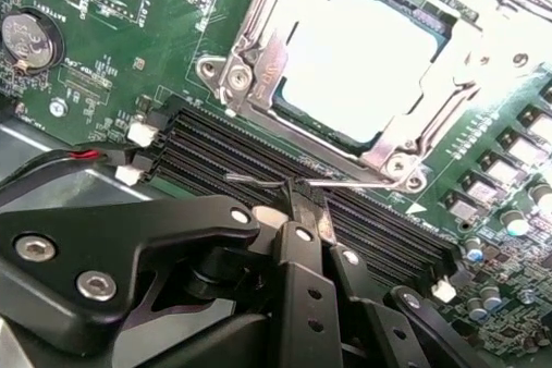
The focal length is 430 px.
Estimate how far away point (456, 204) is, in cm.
17.3
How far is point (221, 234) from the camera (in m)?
0.106
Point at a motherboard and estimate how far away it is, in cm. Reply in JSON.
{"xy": [121, 53], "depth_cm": 16.6}
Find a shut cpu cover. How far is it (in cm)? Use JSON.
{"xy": [248, 58], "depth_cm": 15.4}
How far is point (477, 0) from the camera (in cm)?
13.5
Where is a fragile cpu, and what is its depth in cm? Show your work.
Position in the image: (360, 58)
Edges: (322, 122), (390, 8)
Span in the image = √((390 − 322)² + (122 − 8)²) = 133 px
Physical span ≈ 4.3 cm
Distance = focal length × physical span / span in the image = 430 × 4.3 / 133 = 13.9 cm
